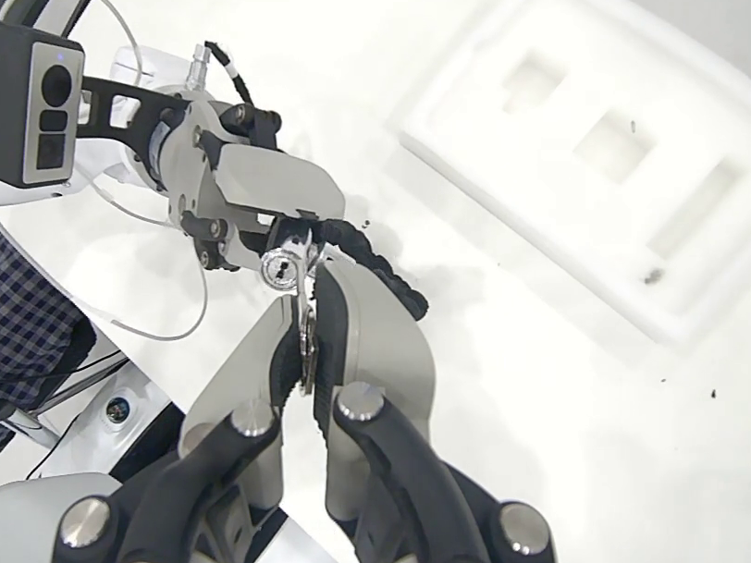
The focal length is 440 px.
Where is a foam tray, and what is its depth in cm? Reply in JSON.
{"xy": [449, 100], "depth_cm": 40.3}
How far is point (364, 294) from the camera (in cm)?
10.9
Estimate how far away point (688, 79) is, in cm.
35.3
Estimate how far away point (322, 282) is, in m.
0.121
